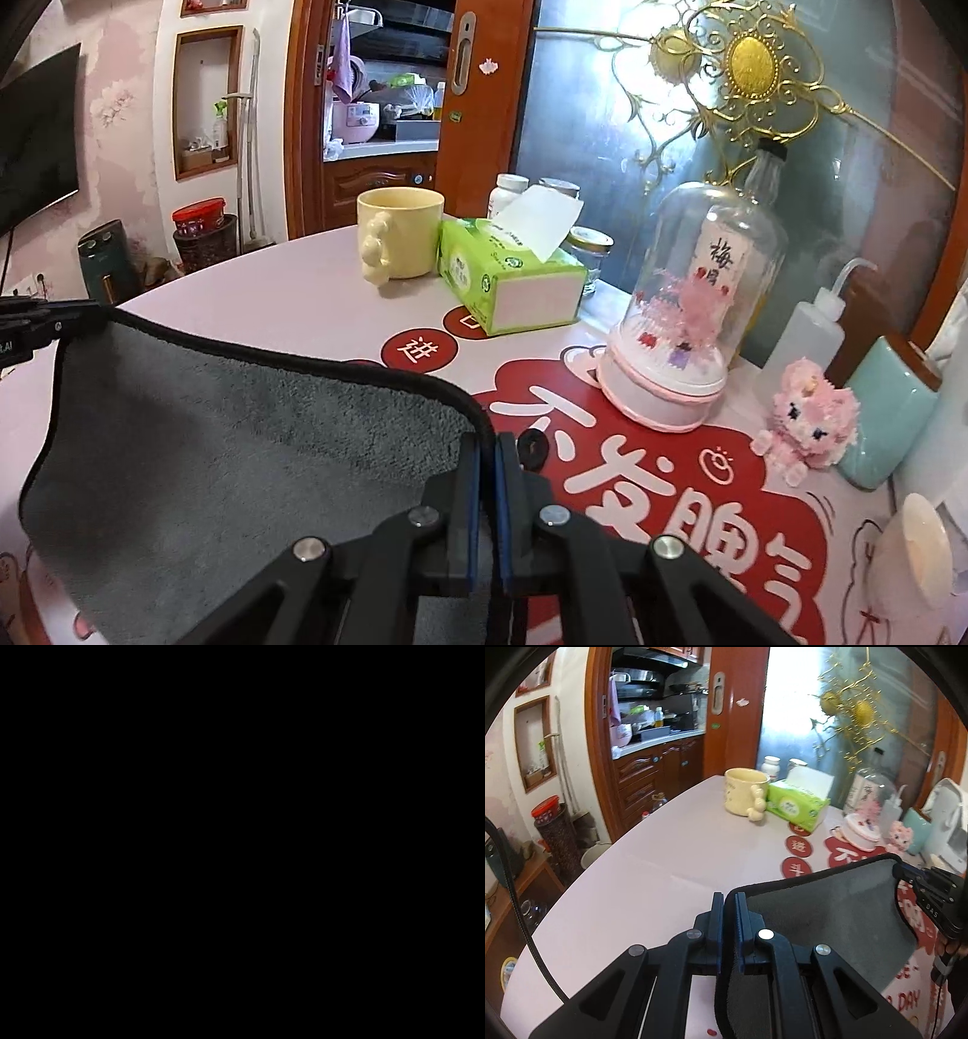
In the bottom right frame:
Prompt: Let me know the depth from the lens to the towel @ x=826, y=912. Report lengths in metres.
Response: 0.166 m

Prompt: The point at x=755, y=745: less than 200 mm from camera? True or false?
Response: false

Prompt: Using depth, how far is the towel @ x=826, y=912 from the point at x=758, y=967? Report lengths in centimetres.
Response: 13.9 cm

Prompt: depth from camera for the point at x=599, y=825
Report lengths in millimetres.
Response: 1054 mm

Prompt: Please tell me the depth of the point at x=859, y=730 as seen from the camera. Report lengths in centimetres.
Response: 35.2 cm

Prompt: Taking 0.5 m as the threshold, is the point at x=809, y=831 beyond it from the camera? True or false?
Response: false

